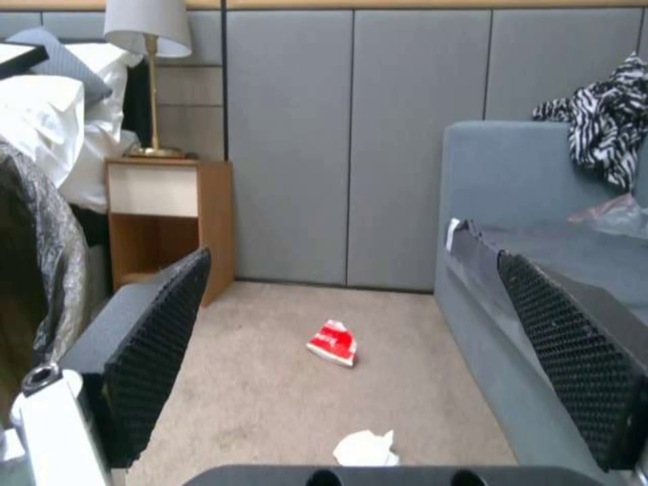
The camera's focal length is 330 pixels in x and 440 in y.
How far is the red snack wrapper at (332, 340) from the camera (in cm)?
102.9
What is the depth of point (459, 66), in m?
1.330
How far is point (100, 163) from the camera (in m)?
1.220
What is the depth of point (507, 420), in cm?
61.9
